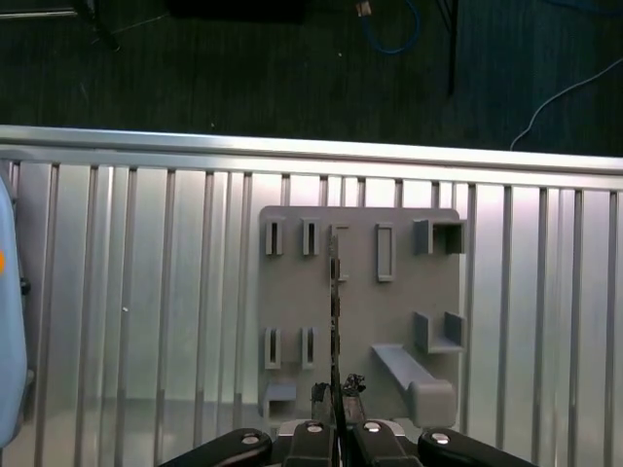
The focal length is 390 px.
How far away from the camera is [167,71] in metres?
1.193

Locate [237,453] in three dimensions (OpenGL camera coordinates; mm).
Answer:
(-18, -53, -95)

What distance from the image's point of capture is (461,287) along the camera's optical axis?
40.5 centimetres

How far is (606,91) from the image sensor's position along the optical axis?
1.290m

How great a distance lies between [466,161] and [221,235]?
27.0 cm

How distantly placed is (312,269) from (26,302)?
291 mm

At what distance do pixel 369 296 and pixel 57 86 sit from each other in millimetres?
1272

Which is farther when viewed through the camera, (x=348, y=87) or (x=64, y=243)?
(x=348, y=87)

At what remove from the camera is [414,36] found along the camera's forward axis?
4.074 ft

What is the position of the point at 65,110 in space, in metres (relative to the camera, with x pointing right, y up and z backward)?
(-0.758, 0.398, -1.182)

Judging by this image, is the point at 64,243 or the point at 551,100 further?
the point at 551,100

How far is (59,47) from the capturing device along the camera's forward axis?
3.895 feet

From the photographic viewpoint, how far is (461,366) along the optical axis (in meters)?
0.404

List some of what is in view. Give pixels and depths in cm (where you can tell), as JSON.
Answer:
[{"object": "ram", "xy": [333, 293]}, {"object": "slatted metal bench", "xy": [147, 293], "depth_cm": 39.2}, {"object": "grey tray", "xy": [365, 293], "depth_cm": 39.4}]

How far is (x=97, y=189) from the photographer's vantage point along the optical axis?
0.392 meters

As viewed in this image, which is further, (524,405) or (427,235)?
(524,405)

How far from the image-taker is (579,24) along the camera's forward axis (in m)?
1.293

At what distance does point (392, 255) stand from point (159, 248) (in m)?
0.237
